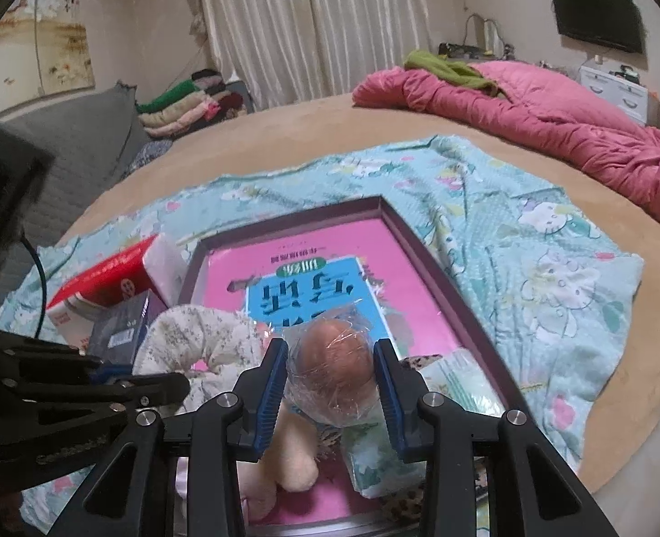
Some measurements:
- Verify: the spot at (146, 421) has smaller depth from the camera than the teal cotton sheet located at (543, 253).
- Yep.
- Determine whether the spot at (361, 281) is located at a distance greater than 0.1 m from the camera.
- Yep.
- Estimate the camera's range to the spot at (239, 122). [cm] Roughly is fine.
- 131 cm.
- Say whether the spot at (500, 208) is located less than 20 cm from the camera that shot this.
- Nope.
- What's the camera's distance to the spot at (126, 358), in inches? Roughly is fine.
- 6 in.
